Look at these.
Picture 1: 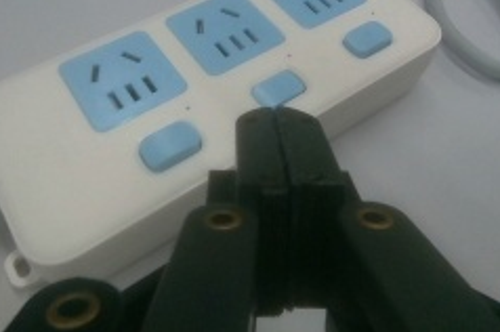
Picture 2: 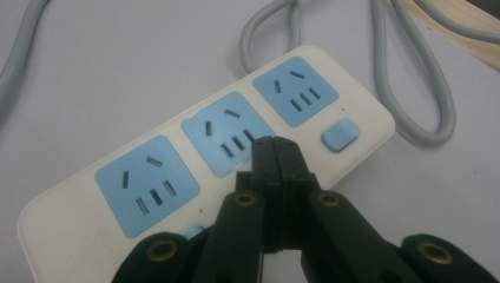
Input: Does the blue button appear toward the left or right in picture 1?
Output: left
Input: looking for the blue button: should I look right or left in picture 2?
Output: right
